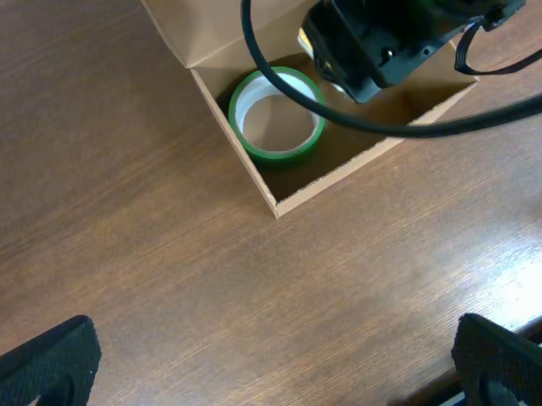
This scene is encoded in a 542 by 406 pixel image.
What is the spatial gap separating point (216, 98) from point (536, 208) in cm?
34.9

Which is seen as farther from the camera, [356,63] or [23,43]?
[23,43]

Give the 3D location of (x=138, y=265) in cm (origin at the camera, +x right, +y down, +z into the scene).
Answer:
(-13.6, 6.4, 37.9)

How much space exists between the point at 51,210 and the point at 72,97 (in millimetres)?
125

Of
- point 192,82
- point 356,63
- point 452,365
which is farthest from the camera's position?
point 192,82

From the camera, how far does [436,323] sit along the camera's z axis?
0.36 m

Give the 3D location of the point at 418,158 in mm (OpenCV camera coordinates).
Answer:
(154, -47, 379)

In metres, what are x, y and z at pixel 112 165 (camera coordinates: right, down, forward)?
(-0.168, -0.040, 0.394)

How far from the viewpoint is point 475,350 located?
0.278 ft

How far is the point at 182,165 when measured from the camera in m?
0.39

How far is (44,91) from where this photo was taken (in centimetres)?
40.8

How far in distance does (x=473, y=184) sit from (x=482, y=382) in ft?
1.11

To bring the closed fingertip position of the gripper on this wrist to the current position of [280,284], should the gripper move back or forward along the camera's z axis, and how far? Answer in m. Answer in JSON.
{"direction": "forward", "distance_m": 0.275}

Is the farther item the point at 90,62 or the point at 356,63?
the point at 90,62

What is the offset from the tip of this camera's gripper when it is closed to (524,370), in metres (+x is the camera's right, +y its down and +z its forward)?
(0.047, -0.002, -0.027)

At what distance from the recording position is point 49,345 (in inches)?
3.02

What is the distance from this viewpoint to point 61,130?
401 millimetres

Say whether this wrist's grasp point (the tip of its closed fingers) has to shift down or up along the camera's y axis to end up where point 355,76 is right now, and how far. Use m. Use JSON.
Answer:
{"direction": "up", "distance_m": 0.114}

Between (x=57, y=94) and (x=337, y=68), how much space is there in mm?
331

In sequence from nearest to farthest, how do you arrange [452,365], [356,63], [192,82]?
1. [356,63]
2. [452,365]
3. [192,82]

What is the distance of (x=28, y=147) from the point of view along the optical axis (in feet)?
1.31

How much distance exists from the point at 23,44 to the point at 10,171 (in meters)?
0.15

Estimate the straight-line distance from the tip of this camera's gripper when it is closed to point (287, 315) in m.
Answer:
0.28

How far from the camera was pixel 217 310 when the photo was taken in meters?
0.37

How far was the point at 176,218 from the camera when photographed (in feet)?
1.26

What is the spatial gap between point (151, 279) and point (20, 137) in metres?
0.21
